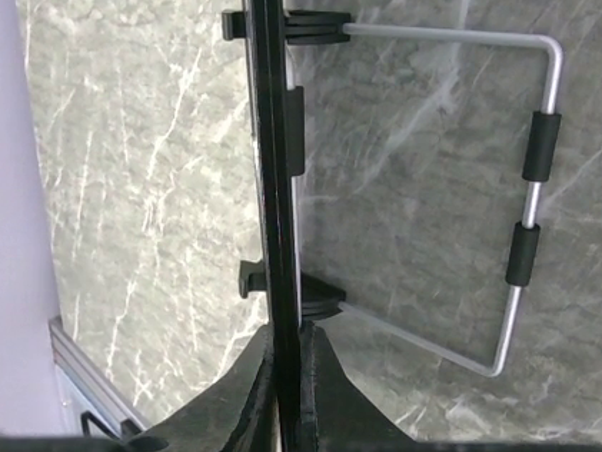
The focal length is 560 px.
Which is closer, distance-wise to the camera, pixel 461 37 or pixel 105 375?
pixel 461 37

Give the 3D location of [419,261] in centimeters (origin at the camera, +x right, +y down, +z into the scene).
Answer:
(6.0, 1.8, 28.3)

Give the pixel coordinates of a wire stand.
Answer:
[535, 183]

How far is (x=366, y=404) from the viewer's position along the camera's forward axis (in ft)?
0.29

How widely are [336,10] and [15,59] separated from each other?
17.29 inches

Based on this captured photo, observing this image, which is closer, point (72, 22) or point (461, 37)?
point (461, 37)

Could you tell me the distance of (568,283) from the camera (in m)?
0.23

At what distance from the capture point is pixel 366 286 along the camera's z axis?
1.031 ft

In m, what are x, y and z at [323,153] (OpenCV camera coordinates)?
(0.013, -0.039, 0.311)

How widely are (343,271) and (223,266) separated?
12.1 centimetres

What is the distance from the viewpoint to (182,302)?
18.75 inches

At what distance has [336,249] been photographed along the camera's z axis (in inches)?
12.75

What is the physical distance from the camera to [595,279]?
221 millimetres

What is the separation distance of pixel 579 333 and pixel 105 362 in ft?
1.85

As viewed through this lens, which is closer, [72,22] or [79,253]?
[72,22]

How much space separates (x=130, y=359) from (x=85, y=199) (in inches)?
6.87

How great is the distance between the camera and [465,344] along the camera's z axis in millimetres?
276

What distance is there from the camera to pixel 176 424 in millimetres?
81
